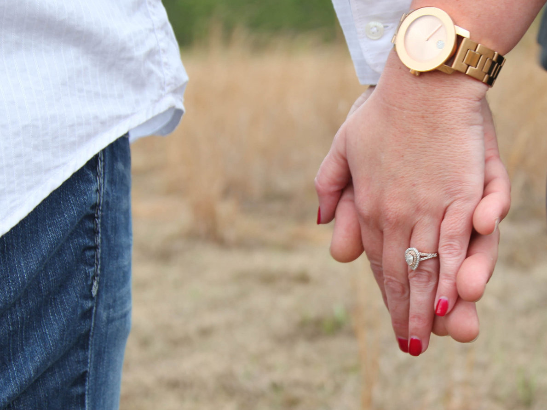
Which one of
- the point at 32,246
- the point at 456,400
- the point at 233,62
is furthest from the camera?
the point at 233,62

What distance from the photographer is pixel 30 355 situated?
596mm

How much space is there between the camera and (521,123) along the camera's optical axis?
12.7 feet

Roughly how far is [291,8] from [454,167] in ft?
76.6

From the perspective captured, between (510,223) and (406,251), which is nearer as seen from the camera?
(406,251)

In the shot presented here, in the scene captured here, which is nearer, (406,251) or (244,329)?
(406,251)

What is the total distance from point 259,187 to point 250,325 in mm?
2233

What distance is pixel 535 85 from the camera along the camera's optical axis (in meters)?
3.73

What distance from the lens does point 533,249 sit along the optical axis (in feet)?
12.3

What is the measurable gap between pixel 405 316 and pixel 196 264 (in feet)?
10.4

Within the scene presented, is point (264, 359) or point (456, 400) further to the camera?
point (264, 359)

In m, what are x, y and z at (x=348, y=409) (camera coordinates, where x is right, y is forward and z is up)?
(0.20, 2.25, -0.55)

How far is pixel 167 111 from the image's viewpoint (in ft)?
2.25

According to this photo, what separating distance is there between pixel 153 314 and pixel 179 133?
4.83ft

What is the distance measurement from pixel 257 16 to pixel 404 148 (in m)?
22.2

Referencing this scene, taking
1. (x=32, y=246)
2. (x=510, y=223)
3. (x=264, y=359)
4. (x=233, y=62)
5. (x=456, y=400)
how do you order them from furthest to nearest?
(x=233, y=62) → (x=510, y=223) → (x=264, y=359) → (x=456, y=400) → (x=32, y=246)

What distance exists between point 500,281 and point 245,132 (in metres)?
2.11

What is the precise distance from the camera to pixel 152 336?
116 inches

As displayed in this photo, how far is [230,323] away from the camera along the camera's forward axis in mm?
3004

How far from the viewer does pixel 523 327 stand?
2818mm

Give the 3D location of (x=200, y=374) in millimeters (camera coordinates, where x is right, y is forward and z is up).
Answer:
(-218, 2552, -512)

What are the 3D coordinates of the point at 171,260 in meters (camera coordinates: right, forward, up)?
(-0.46, 3.95, -0.26)

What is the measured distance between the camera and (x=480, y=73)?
0.63 m
